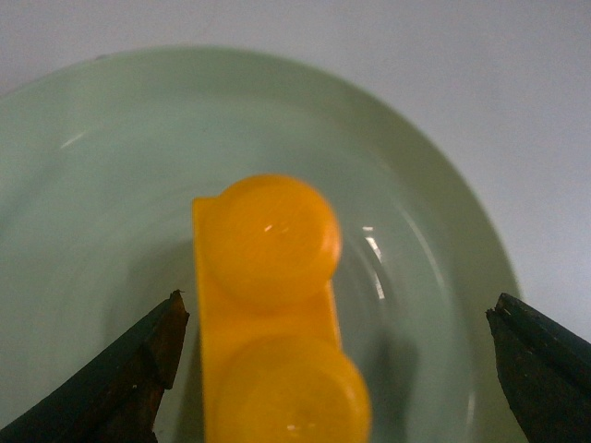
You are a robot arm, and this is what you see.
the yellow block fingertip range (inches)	1.4
